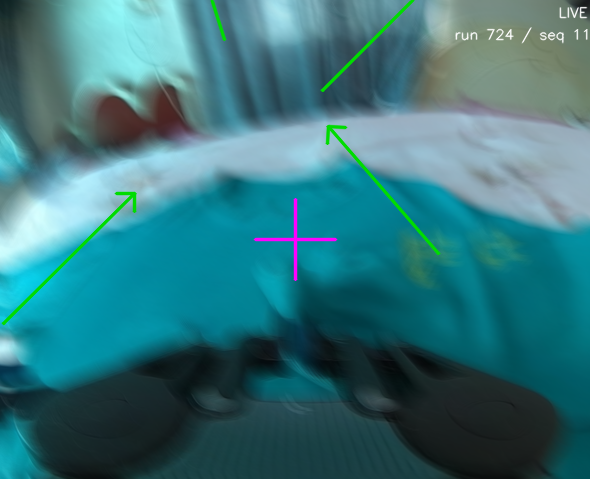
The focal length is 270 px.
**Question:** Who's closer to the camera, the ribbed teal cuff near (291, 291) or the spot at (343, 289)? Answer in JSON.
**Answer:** {"estimate": "ribbed teal cuff near (291, 291)"}

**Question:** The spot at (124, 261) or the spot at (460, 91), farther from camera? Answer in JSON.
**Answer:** {"estimate": "spot at (460, 91)"}

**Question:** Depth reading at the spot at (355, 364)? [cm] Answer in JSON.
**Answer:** {"estimate_cm": 7.4}

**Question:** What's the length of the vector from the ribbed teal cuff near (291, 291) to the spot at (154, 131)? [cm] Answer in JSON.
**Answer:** {"estimate_cm": 189.6}

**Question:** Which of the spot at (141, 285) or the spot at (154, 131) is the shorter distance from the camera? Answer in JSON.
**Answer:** {"estimate": "spot at (141, 285)"}

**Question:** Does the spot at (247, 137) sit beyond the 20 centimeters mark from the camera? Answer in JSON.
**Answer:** {"estimate": true}

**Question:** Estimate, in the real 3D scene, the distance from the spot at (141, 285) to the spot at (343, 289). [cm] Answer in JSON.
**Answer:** {"estimate_cm": 18.2}

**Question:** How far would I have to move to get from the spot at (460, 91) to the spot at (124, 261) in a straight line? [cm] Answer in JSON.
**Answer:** {"estimate_cm": 171.2}

